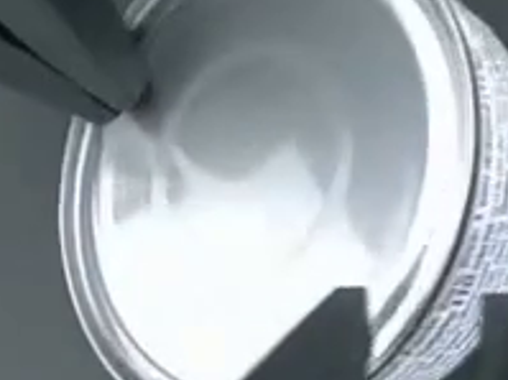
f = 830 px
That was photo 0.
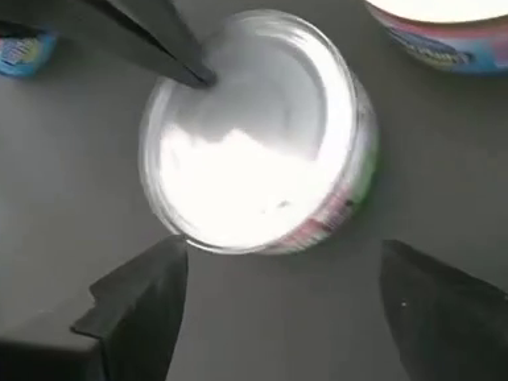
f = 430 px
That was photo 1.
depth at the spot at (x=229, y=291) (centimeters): 17.5
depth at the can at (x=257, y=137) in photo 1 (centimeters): 14.4
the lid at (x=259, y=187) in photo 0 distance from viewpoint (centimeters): 14.5
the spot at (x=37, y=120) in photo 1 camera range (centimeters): 27.2
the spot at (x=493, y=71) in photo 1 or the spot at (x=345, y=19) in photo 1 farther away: spot at (x=345, y=19) in photo 1
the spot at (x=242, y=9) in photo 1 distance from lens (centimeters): 19.7
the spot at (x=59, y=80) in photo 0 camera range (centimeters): 16.3
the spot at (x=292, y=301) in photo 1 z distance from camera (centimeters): 16.0
